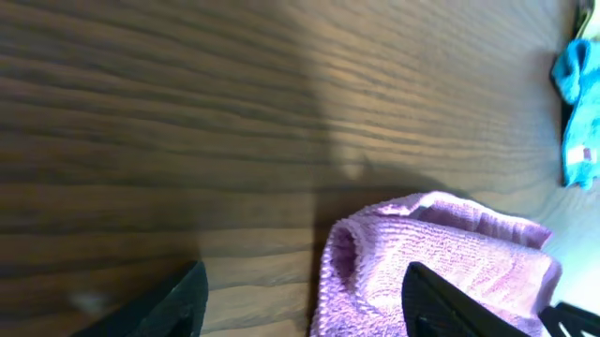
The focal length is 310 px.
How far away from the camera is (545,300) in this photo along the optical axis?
0.26 meters

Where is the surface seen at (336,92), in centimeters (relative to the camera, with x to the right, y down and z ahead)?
(1.4, -3.3, 12.9)

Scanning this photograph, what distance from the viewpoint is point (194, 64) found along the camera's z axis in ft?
0.30

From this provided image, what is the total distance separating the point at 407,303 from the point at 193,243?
0.224 feet

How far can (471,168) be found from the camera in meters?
0.22

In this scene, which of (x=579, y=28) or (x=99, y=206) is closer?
(x=99, y=206)

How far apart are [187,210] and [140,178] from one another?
1.7cm

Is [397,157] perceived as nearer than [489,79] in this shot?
Yes

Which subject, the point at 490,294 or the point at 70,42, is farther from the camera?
the point at 490,294

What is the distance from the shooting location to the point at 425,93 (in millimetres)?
171

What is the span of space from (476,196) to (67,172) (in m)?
0.24

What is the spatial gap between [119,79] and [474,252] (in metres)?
0.18

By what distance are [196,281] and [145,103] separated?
5.3cm

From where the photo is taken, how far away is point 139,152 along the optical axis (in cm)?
8.5

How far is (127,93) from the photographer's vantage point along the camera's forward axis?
8.1 centimetres

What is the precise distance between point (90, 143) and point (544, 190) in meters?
0.42

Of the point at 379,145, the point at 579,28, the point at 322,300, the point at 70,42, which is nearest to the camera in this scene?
the point at 70,42

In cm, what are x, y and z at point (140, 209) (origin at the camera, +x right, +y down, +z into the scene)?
(-4.6, 1.1, 8.6)

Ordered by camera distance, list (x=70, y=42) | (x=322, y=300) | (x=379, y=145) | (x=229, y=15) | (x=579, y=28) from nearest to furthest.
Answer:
(x=70, y=42)
(x=229, y=15)
(x=322, y=300)
(x=379, y=145)
(x=579, y=28)

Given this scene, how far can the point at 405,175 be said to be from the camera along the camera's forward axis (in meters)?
0.17

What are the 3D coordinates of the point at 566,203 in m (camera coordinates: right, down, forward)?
(0.362, 0.047, 0.412)

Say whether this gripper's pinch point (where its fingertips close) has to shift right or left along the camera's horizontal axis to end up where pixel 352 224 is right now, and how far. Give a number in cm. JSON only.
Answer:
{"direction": "right", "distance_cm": 2.0}

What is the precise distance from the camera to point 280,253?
0.387 feet

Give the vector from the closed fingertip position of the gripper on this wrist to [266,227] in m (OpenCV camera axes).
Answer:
(-0.012, -0.012, 0.018)

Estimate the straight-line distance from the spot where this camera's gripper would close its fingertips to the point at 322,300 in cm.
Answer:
3.6

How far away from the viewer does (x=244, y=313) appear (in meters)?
0.11

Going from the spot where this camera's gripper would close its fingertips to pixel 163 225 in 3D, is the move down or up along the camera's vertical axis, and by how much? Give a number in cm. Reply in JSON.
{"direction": "up", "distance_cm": 1.7}
